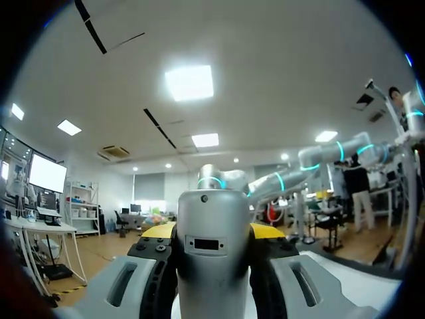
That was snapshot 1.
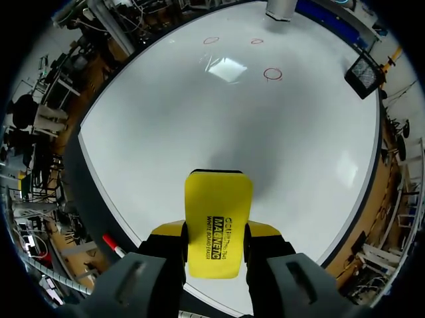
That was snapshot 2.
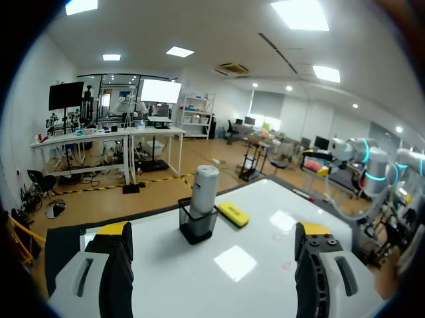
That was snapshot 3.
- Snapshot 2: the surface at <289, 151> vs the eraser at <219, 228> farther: The surface at <289, 151>.
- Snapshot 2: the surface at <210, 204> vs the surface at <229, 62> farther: The surface at <229, 62>.
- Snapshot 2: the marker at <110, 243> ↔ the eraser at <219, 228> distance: 0.8 feet.
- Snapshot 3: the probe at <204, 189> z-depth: 0.9 feet.
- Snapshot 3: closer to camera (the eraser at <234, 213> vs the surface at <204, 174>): The surface at <204, 174>.
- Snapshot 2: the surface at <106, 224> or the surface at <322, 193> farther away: The surface at <106, 224>.
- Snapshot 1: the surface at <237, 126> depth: 9.5 feet.
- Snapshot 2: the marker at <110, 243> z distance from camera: 0.6 feet.
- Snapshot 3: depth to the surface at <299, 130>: 14.3 feet.
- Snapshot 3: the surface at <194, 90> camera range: 14.7 feet.
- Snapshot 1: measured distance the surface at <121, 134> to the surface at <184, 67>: 7.0 feet.
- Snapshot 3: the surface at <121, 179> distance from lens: 5.8 feet.
